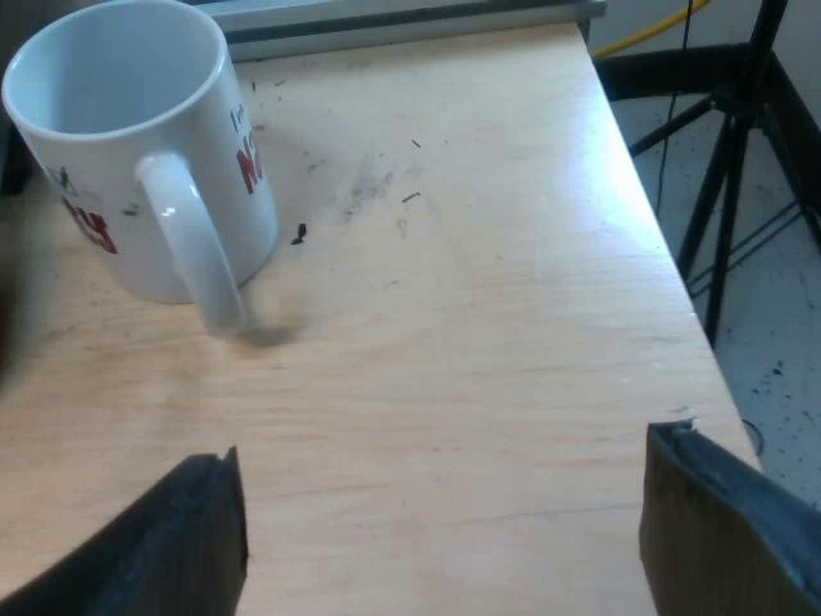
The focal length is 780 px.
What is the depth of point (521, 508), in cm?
28.4
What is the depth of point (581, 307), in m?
0.336
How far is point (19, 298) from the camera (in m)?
0.353
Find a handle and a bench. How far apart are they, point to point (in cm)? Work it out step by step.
Handle: pixel (193, 250), depth ≈ 27.1 cm
Bench: pixel (488, 334), depth ≈ 33.0 cm
Offset in the image plane ≈ 11.1 cm
Depth offset = 33.0 − 27.1 = 5.9 cm
Total distance = √(offset in the image plane² + depth offset²) = √(11.1² + 5.9²) = 12.6 cm
